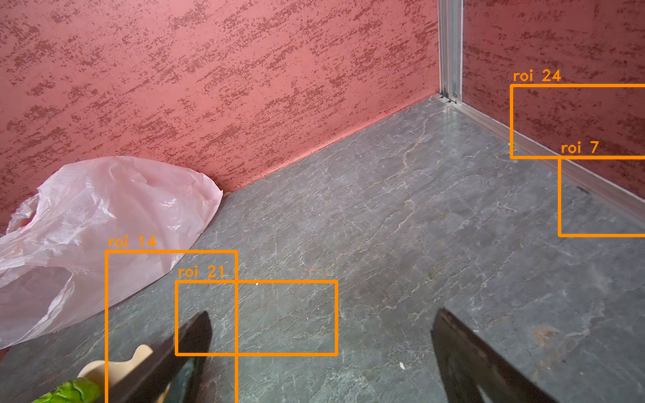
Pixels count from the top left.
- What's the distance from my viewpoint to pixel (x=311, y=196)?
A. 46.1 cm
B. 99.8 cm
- A.
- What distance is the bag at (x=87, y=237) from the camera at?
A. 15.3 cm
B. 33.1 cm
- B.
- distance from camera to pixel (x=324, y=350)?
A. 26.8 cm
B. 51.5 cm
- A.
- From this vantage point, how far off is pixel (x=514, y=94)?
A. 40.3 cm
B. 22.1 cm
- A.
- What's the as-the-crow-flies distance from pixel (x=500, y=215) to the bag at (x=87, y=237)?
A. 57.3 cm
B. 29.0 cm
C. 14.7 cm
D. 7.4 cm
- A.
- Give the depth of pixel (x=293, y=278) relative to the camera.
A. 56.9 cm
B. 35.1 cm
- B.
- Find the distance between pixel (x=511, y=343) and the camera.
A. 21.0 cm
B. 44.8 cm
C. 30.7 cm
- A.
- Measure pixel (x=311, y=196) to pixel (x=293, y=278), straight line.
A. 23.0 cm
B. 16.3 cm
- B.
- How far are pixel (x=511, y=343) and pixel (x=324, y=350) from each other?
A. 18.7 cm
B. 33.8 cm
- A.
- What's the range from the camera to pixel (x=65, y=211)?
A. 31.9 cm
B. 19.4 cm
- A.
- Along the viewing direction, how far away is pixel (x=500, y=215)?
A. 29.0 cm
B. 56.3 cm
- A.
